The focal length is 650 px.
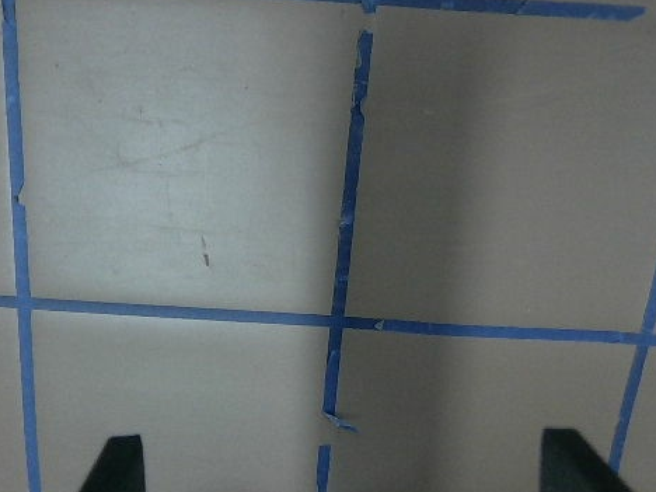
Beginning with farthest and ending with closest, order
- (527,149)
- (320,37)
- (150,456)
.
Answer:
(150,456)
(527,149)
(320,37)

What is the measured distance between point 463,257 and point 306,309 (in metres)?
0.125

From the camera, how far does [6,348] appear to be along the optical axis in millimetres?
501

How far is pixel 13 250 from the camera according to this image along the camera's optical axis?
1.555ft

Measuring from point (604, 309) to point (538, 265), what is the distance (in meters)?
0.066

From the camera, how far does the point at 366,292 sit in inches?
19.76

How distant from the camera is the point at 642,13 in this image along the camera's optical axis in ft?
1.450

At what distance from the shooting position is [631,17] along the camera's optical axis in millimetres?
443

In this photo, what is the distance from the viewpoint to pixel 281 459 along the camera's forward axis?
0.550 m

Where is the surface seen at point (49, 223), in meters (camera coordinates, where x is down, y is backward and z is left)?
(-0.016, -0.468, 0.205)

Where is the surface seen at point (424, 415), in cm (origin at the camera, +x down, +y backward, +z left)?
(13.8, -54.3, -7.7)

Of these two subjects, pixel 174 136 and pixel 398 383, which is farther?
pixel 398 383

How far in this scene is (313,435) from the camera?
543 mm

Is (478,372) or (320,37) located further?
(478,372)

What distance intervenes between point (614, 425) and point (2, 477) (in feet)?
1.677

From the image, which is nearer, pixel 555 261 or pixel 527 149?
pixel 527 149

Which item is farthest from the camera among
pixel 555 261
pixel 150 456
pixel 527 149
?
pixel 150 456

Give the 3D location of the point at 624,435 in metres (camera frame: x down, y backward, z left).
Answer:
(0.155, -0.559, -0.243)

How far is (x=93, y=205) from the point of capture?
46.6 centimetres

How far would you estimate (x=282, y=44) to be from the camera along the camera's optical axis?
43.4cm

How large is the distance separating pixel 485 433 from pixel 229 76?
1.158ft

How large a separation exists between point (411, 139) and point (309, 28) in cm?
10.5

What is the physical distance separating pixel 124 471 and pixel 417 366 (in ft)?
1.362
